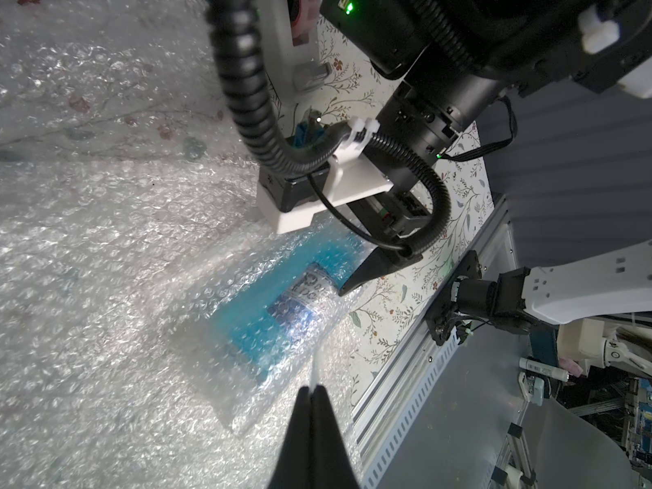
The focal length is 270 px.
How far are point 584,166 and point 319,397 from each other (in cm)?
72.5

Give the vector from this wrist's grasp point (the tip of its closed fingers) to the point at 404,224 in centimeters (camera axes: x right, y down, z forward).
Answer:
(5.9, -6.3, 9.6)

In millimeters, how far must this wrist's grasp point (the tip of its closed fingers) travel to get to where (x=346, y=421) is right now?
312

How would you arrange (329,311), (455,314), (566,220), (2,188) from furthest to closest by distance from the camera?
(566,220)
(455,314)
(329,311)
(2,188)

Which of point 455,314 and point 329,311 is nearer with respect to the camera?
point 329,311

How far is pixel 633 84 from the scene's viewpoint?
139 millimetres

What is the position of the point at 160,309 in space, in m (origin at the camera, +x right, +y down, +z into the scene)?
(-0.137, 0.050, 0.219)

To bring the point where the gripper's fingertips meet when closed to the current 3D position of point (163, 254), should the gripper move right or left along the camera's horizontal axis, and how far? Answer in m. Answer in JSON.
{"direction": "left", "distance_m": 0.130}

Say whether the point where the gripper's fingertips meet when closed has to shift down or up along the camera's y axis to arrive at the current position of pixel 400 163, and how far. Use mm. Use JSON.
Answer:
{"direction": "up", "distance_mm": 102}

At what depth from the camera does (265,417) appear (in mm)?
284

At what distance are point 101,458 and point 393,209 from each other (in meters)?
0.28

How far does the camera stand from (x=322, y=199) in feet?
0.50

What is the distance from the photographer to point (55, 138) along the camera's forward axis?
0.578ft

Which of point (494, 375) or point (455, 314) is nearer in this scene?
point (455, 314)

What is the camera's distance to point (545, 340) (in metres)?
0.78

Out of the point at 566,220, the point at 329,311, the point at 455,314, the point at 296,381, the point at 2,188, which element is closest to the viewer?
the point at 2,188

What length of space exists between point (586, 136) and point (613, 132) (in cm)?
3.5

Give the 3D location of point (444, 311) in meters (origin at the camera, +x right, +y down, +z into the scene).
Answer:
(0.206, 0.110, 0.496)

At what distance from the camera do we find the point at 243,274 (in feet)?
0.86

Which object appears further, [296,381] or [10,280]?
[296,381]

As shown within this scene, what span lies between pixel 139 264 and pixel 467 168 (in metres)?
0.58

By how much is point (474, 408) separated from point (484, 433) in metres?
0.09

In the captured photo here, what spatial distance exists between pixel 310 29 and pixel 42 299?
0.30 meters

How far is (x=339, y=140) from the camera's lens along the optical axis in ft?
0.47

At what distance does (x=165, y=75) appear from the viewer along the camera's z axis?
8.60 inches

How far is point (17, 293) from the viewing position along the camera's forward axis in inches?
6.53

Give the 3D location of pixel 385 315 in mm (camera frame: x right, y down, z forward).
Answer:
(85, 98, 410)
